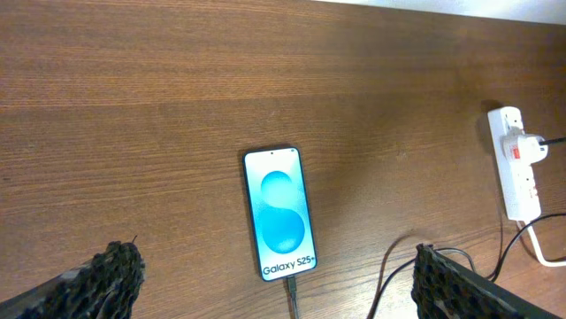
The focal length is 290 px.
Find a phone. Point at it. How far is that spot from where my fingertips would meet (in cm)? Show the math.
Where the fingertips would meet: pixel (280, 262), depth ≈ 9.5 cm
Phone: pixel (281, 227), depth ≈ 35.9 cm
Ahead = object depth - fingertip depth = 35.9 - 9.5 = 26.4 cm
Right of the fingertips ≈ -0.1 cm
Down from the fingertips ≈ 5.0 cm
Total distance = √(ahead² + right² + down²) = √(26.4² + (-0.1)² + 5.0²) = 26.9 cm
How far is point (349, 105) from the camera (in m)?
0.432
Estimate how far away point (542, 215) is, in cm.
56.3
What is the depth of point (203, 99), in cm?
35.5
